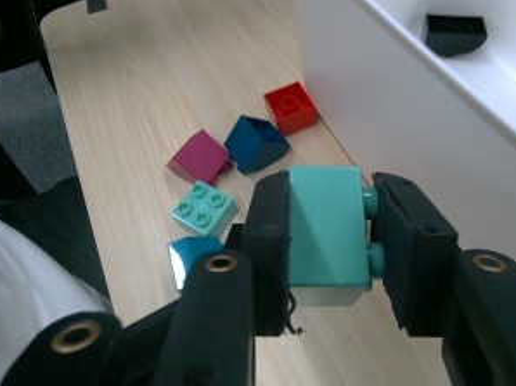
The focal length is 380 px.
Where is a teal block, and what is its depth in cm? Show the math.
Position in the image: (206, 210)
Opposite edges: (191, 231), (221, 192)
Span in pixels = sqrt((221 - 191)^2 + (231 - 192)^2) = 49 px
Real span ≈ 3.2 cm
Distance = focal length * real span / span in pixels = 380 * 3.2 / 49 = 24.8 cm
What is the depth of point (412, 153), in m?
0.178
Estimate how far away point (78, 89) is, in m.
0.354
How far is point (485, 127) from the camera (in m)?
0.120
